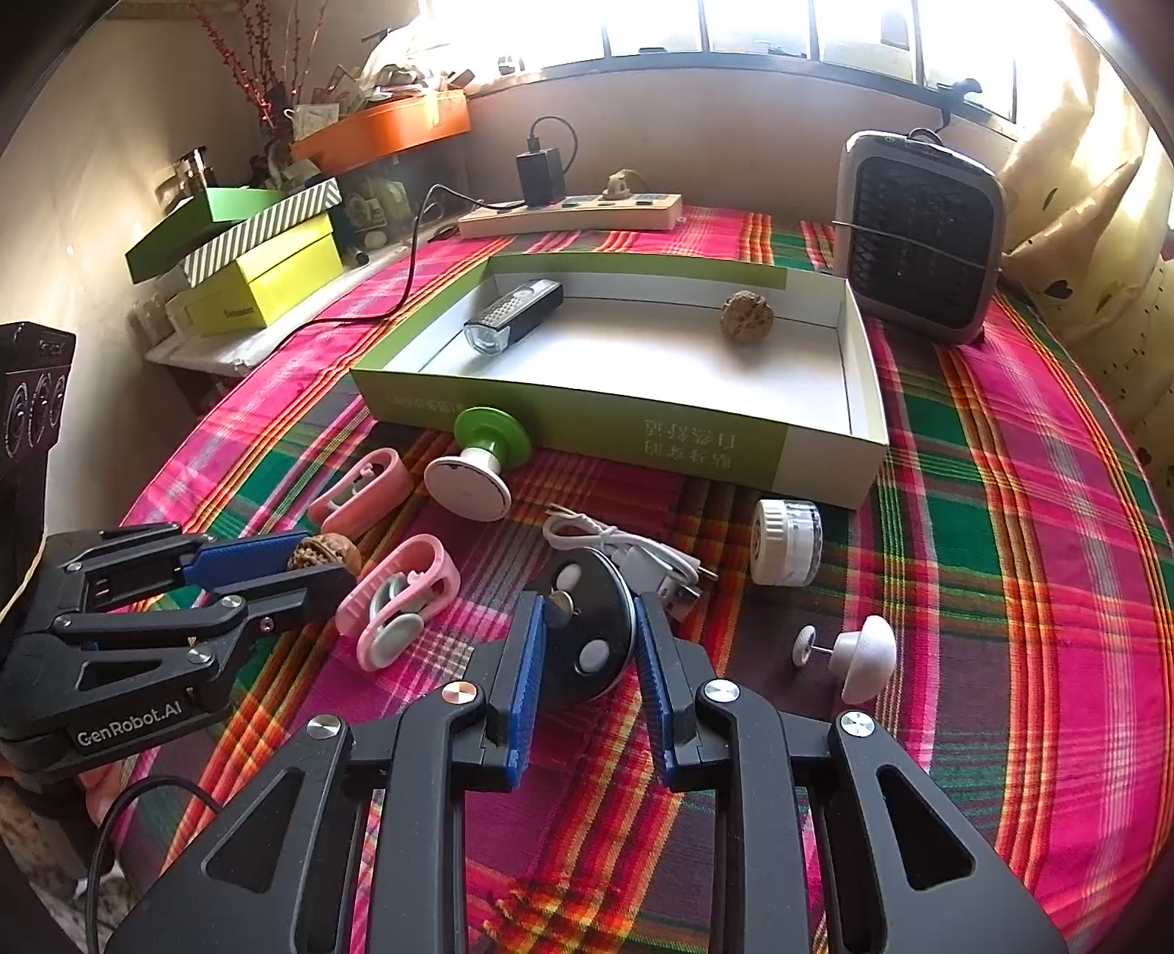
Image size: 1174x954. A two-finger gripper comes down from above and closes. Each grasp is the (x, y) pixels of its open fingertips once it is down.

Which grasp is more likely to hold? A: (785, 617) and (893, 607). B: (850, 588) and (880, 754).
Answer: B

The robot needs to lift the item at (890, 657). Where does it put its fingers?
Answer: [[796, 733], [894, 616]]

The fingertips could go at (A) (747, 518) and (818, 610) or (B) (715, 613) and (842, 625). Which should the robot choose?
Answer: A

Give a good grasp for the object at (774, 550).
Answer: [[716, 559], [835, 565]]

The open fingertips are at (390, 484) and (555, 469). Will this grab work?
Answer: No

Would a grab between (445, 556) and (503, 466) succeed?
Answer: Yes

